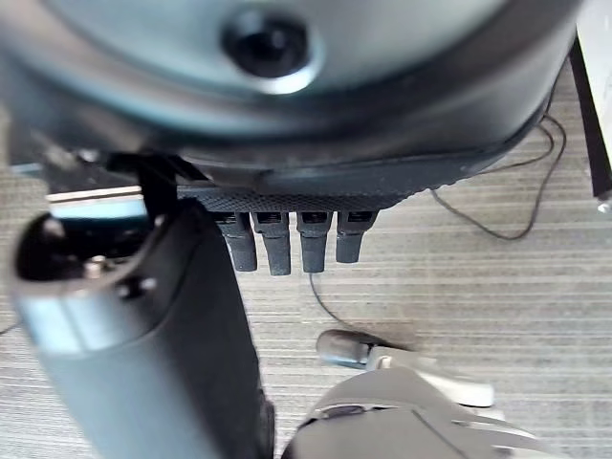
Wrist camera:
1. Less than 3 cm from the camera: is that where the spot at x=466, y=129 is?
No.
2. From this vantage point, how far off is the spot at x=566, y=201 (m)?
I'd say 0.614 m.
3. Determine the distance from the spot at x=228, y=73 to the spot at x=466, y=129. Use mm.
It's about 45 mm.
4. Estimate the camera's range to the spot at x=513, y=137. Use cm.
Around 6.0 cm.
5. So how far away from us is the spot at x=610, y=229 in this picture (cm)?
It's roughly 59.3 cm from the lens.
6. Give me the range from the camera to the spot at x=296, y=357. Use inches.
The spot at x=296, y=357 sits about 25.7 in away.
